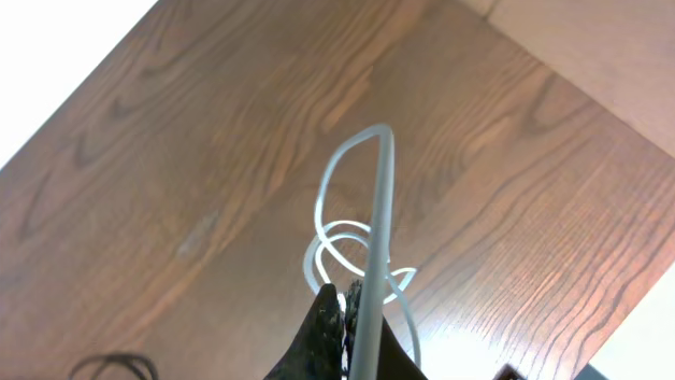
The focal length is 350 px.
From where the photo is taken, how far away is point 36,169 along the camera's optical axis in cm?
52.9

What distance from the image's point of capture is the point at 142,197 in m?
0.510

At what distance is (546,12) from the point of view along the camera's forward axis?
1.373 feet

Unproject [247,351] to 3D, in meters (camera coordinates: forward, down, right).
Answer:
(0.473, 0.220, -0.122)

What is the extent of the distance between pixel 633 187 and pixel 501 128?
18.4 cm

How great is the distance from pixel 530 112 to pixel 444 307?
290mm

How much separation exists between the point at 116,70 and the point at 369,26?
396mm

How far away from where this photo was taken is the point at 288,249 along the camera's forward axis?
484 millimetres

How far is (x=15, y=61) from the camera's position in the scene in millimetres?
450

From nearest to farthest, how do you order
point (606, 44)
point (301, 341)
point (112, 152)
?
point (301, 341) < point (606, 44) < point (112, 152)

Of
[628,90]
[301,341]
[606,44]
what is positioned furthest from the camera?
[628,90]

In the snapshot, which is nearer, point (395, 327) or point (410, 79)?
point (395, 327)

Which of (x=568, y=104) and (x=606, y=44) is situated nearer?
(x=606, y=44)

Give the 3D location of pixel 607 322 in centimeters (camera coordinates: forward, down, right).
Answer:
(44.2, 16.8, 34.4)

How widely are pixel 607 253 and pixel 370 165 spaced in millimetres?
329

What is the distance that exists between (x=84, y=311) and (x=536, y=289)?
0.628 metres

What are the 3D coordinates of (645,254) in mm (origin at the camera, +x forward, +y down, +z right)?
(447, 83, 396)

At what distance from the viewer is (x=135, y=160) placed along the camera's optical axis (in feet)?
1.699

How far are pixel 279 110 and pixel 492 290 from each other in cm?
38.3

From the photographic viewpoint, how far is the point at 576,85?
474 millimetres

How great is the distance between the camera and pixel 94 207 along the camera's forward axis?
1.689ft

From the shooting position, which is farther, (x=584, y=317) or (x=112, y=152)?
(x=112, y=152)

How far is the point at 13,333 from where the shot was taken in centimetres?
50.2
